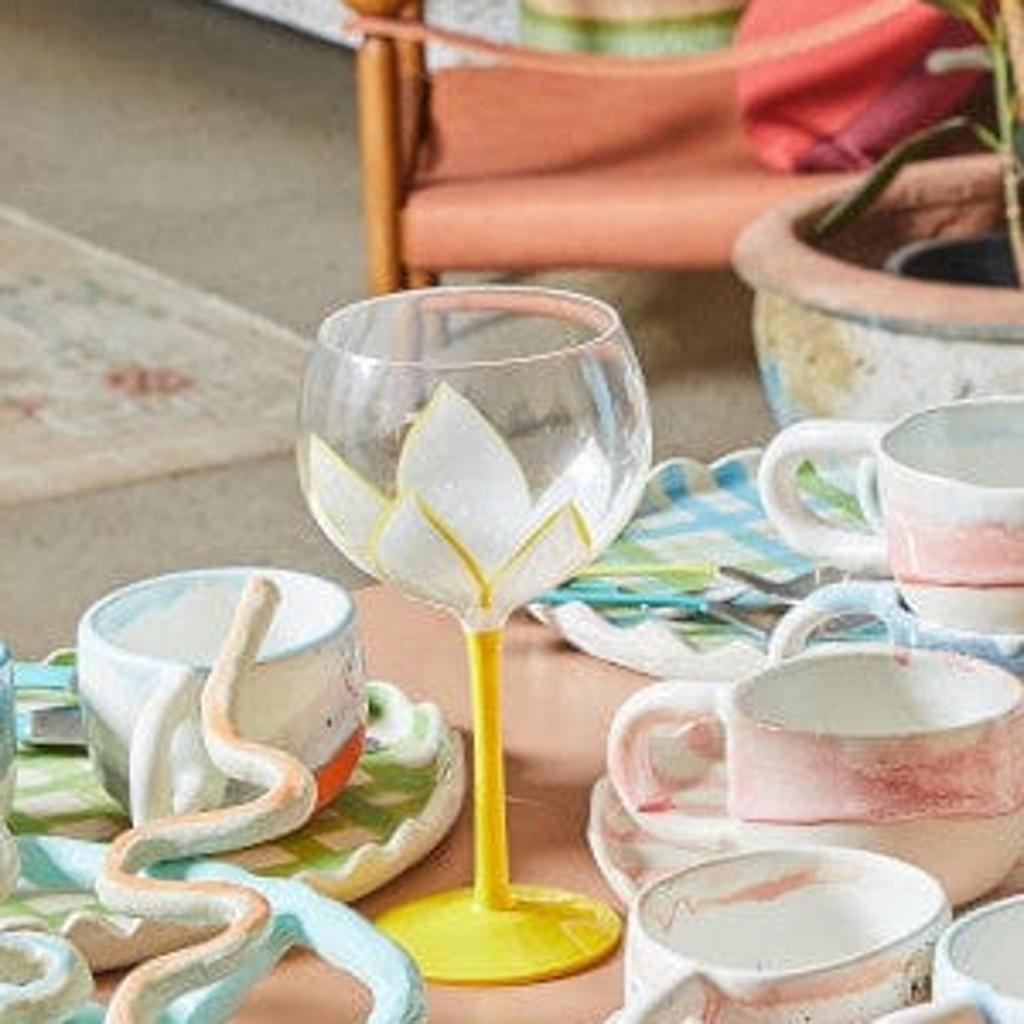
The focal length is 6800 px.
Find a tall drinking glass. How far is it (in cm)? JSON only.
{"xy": [476, 537], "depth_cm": 179.8}
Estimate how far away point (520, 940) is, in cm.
181.2
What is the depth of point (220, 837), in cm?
182.9
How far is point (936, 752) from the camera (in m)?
1.789
